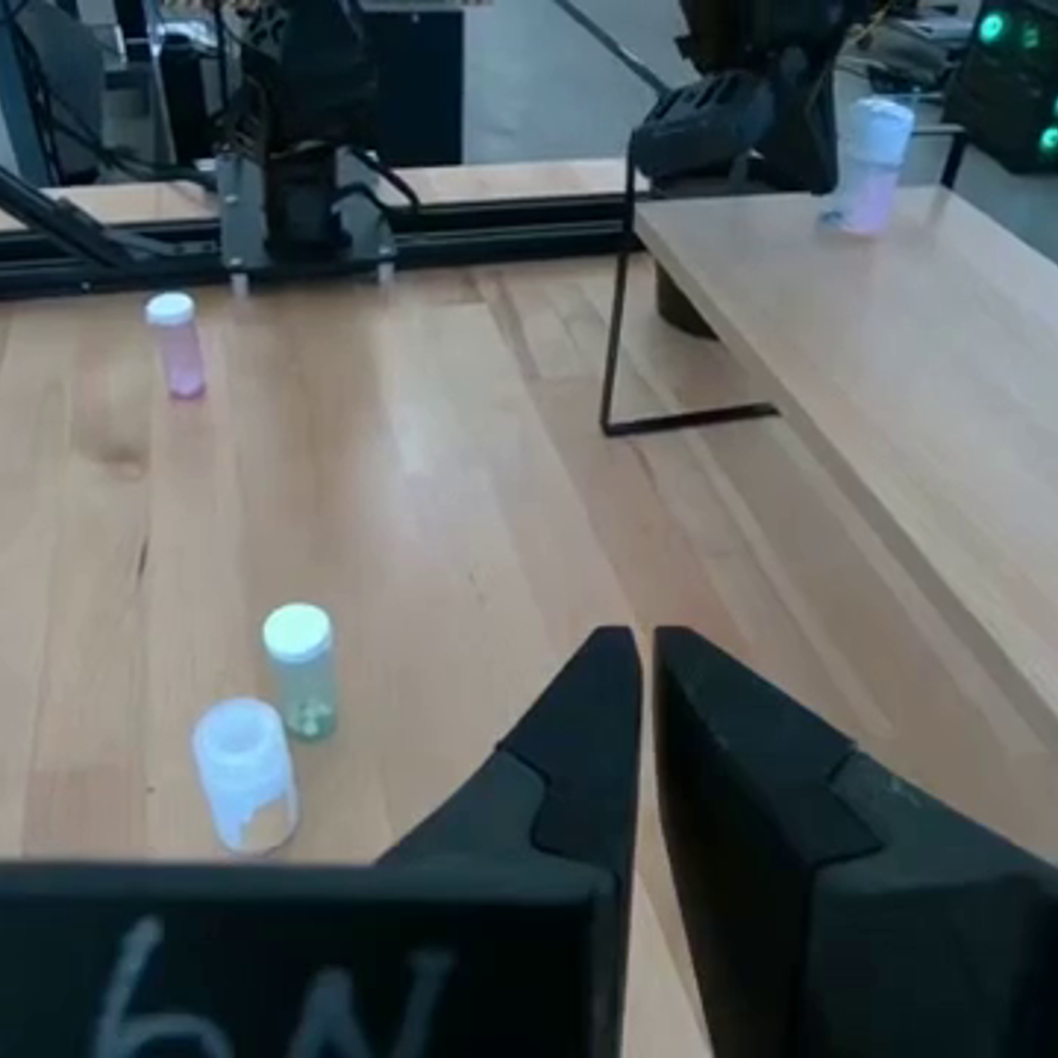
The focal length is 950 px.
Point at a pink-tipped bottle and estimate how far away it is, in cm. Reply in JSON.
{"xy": [171, 307], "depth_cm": 56.7}
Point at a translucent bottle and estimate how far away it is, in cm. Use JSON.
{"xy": [295, 633], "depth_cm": 38.5}
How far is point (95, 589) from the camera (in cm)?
47.8
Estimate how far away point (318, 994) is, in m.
0.04
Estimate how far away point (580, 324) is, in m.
0.71
